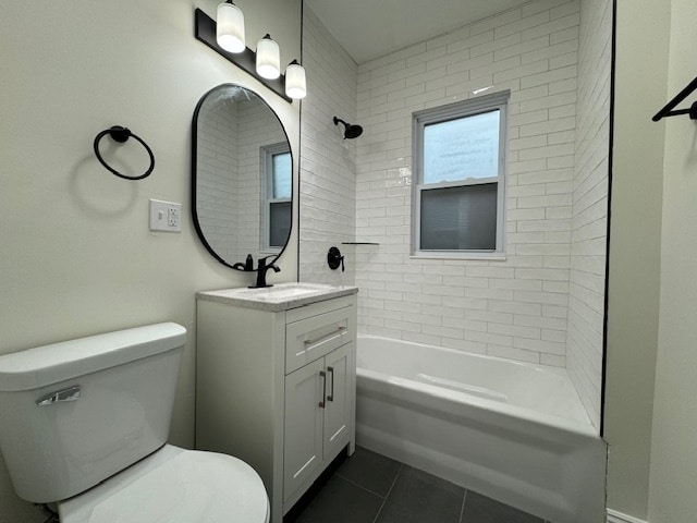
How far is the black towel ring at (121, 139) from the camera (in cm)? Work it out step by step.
Edge pixels: (97, 133), (151, 174)
Physical size ≈ 23.6 cm
Apparent size = √((151 - 97)² + (174 - 133)²) = 68 px
Focal length ≈ 280 px
Distance = focal length · physical size / apparent size = 280 · 23.6 / 68 = 97.2 cm
